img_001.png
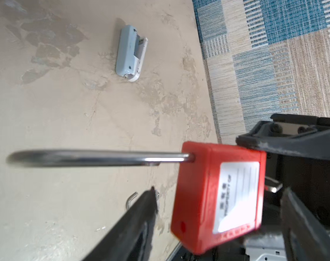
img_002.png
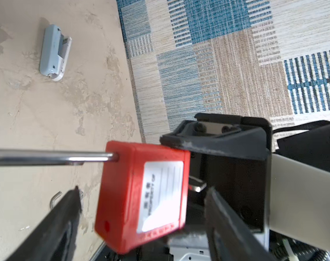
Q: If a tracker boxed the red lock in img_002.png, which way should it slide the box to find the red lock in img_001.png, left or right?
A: Right.
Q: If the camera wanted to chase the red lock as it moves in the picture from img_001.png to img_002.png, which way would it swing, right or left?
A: Left.
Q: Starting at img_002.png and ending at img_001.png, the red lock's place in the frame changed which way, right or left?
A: Right.
